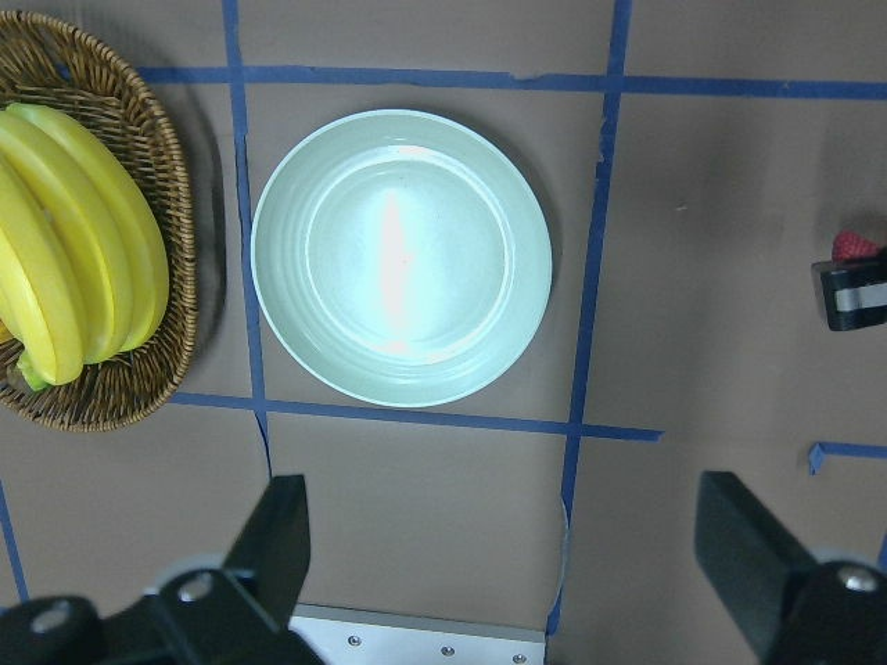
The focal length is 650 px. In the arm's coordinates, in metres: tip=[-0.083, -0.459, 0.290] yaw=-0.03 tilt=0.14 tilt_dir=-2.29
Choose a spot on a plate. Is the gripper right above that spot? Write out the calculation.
Plate: at (402, 248)
Spot straight below the gripper: (520, 257)
Offset right in the picture ≈ -0.078 m
Offset up in the picture ≈ 0.004 m
Picture right, in the arm's axes = (cos(yaw), sin(yaw)) = (cos(-0.03), sin(-0.03)) = (1.000, -0.030)
Picture up, in the arm's axes = (-sin(yaw), cos(yaw)) = (0.030, 1.000)
Move = offset right × picture right + offset up × picture up = -0.078 × (1.000, -0.030) + 0.004 × (0.030, 1.000) = (-0.078, 0.006) m
Goal = tip + move = (-0.083, -0.459) + (-0.078, 0.006) = (-0.161, -0.453) m
Length of the move = √((-0.078)² + 0.006²) = 0.078 m
Lined up (within 0.02 m)? 0.078 ≥ 0.02, so no
